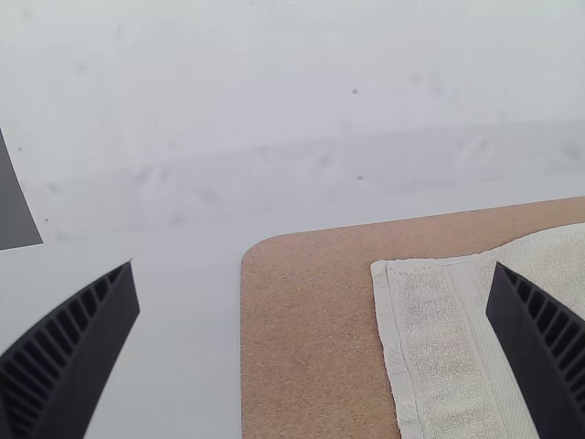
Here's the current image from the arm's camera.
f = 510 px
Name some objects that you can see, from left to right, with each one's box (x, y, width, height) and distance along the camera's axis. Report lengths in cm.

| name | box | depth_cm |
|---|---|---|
| brown cork board | [241, 197, 344, 242] | 33.8 |
| white towel | [371, 224, 214, 215] | 31.7 |

